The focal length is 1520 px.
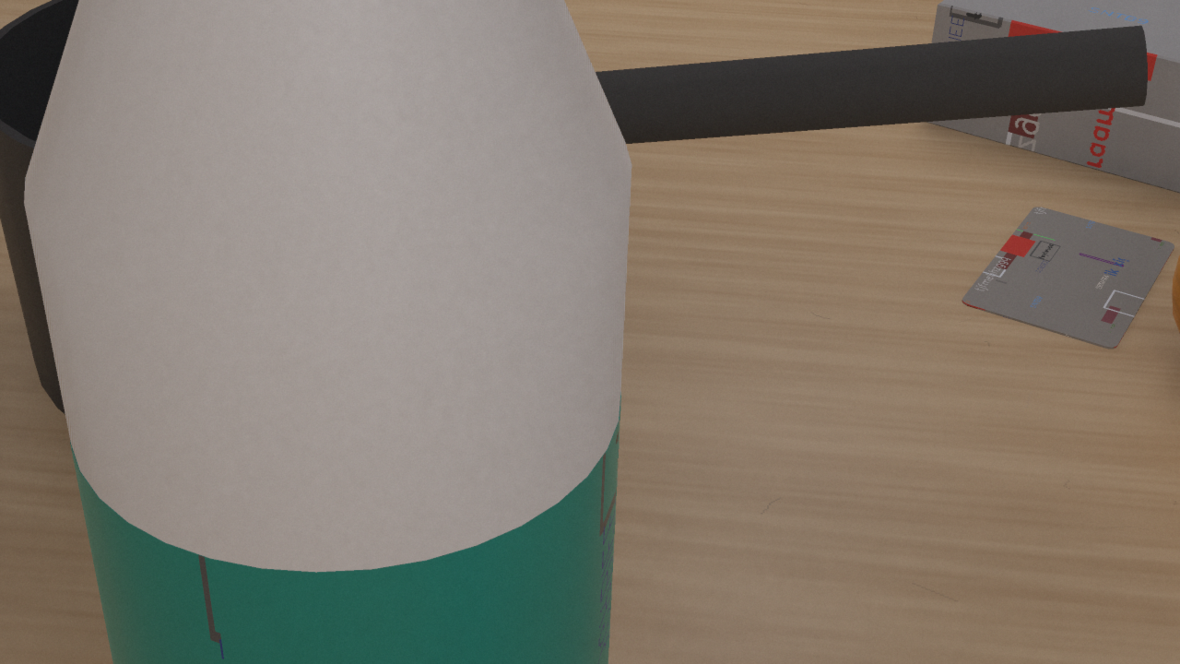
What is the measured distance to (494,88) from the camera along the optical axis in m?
0.167

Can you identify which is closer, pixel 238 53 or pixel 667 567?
pixel 238 53

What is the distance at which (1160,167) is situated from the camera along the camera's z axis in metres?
0.603

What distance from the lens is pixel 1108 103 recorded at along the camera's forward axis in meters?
0.412

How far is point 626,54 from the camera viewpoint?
0.708m

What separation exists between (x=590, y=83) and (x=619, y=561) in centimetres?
24.3

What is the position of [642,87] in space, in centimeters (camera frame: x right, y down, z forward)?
(1.5, -7.0, 43.4)

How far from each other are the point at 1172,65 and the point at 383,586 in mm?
488

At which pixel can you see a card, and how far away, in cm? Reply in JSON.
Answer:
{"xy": [1070, 277], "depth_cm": 54.4}

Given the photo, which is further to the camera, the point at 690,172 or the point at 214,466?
the point at 690,172

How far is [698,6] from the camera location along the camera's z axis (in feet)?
2.502

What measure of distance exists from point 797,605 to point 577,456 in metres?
0.218

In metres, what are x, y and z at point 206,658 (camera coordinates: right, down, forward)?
(-0.049, 0.042, 0.194)

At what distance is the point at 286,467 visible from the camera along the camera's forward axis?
174 millimetres

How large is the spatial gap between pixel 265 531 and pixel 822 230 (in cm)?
41.5

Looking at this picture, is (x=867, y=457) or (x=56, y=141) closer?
(x=56, y=141)

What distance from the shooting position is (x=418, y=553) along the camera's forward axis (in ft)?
0.602

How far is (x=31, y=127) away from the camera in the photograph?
482 mm
